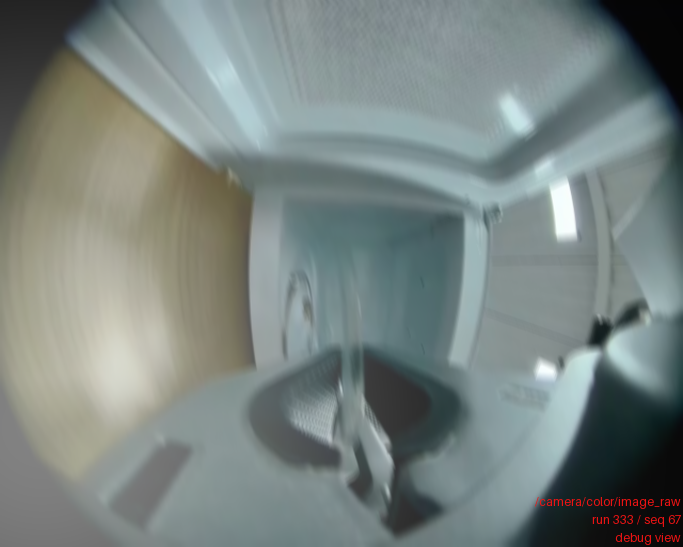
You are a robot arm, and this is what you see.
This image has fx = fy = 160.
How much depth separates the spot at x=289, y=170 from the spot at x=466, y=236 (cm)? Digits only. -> 3.2
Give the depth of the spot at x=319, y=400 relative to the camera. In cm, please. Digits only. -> 7.3
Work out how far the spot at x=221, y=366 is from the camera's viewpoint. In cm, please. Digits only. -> 11.5
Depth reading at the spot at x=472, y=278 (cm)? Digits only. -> 13.4
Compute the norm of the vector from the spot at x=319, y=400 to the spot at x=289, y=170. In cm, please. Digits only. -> 14.7
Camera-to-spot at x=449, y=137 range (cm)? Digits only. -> 6.6
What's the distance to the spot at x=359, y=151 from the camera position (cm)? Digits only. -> 8.4
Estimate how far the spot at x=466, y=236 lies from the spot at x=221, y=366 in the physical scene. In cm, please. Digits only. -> 26.4
